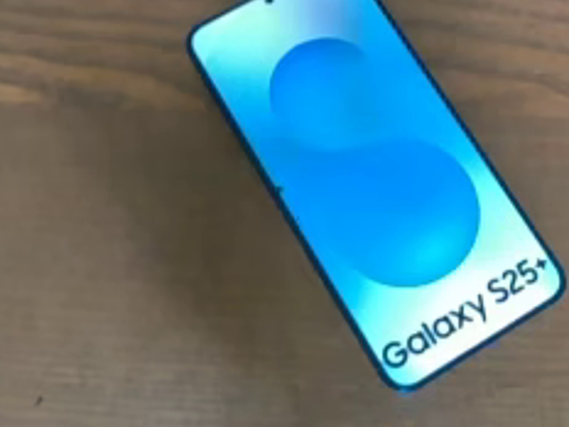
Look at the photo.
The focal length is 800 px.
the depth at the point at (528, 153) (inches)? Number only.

12.0

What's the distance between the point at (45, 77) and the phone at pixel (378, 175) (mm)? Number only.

137

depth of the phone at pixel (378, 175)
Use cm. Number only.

29.4

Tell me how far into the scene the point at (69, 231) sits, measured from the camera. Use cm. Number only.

30.0

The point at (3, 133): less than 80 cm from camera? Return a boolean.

True

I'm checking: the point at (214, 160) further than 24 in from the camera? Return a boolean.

False

